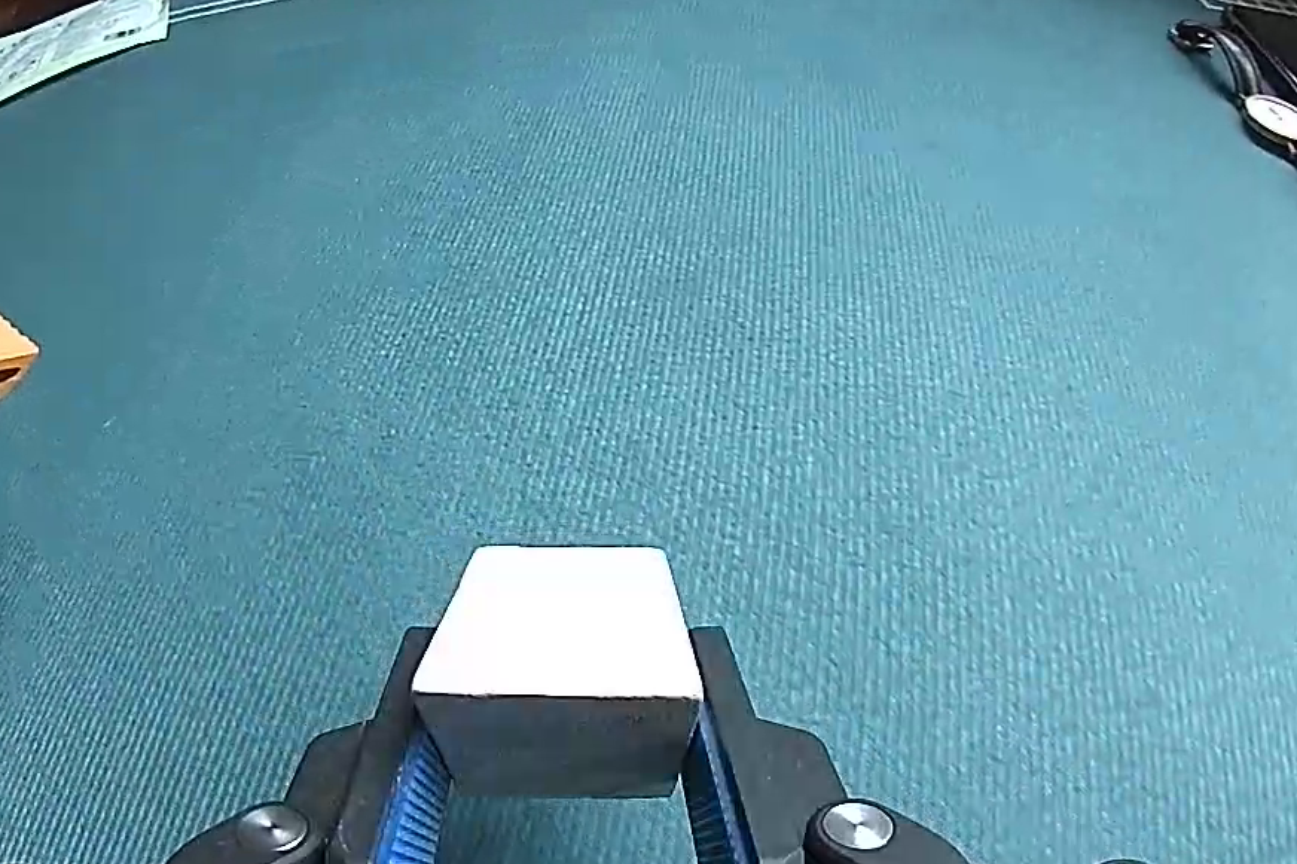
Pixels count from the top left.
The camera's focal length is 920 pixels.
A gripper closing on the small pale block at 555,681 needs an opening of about 3 cm.
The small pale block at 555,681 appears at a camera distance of 9 cm.
